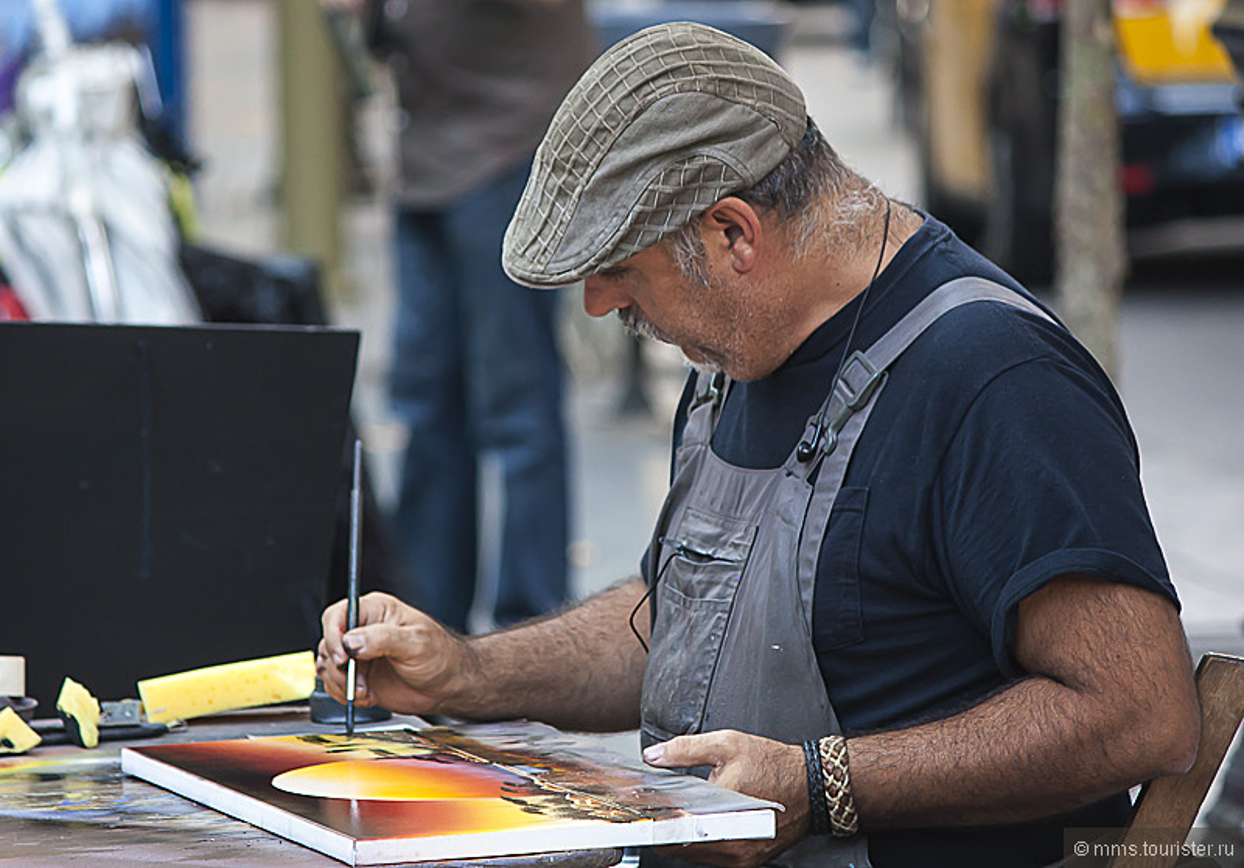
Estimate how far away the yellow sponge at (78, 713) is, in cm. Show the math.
Edges: (78, 682), (78, 745)
True span ≈ 7.1 cm
Span in the image = 745 − 682 = 63 px
Focal length ≈ 3740 px
Depth = focal length × true span ÷ span in the image = 3740 × 7.1 ÷ 63 = 421.5 cm
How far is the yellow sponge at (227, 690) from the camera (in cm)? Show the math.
Edges: (141, 703), (316, 673)
True span ≈ 21.2 cm
Span in the image = √((316 − 141)² + (703 − 673)²) = 178 px
Depth = focal length × true span ÷ span in the image = 3740 × 21.2 ÷ 178 = 445.4 cm
